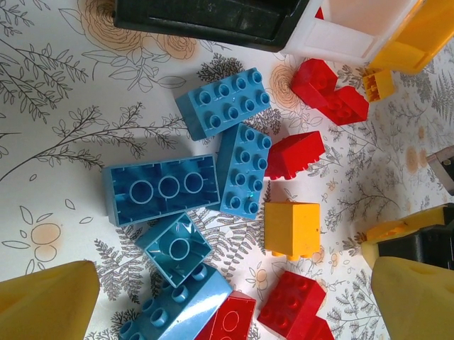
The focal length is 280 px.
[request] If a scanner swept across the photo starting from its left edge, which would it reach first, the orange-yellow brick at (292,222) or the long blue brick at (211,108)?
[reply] the long blue brick
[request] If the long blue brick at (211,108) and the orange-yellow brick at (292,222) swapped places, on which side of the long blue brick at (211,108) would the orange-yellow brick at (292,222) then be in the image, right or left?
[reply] left
